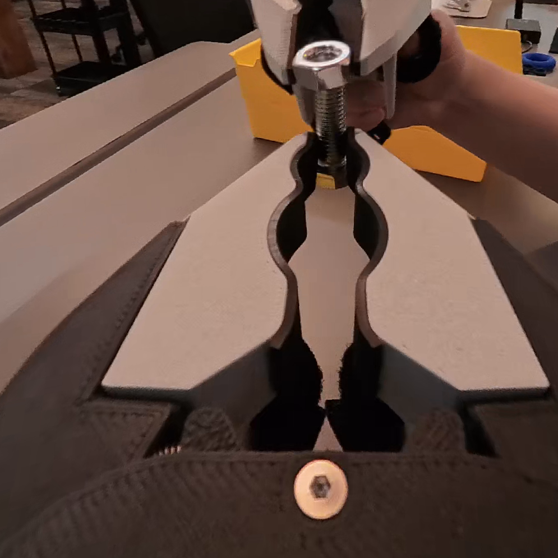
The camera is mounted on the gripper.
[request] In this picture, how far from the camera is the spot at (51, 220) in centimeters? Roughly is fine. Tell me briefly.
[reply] 43 cm from the camera.
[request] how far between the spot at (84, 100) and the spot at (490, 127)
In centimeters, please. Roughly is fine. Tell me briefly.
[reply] It comes to 57 cm.
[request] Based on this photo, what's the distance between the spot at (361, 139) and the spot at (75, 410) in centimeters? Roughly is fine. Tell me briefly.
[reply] 9 cm
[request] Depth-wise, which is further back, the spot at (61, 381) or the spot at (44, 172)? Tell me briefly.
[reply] That's the spot at (44, 172).
